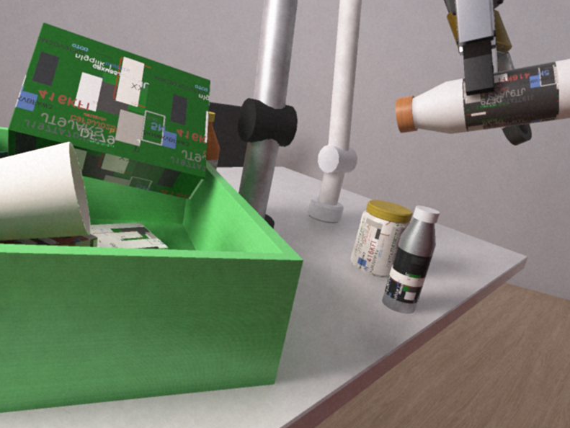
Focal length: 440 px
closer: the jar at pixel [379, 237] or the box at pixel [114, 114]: the box
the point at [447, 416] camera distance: 154.8 cm
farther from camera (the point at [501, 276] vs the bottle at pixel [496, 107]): the point at [501, 276]
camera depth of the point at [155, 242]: 55.5 cm
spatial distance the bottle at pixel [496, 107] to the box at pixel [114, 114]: 40.9 cm
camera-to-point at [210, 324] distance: 34.2 cm
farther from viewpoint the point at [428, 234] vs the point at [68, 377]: the point at [428, 234]
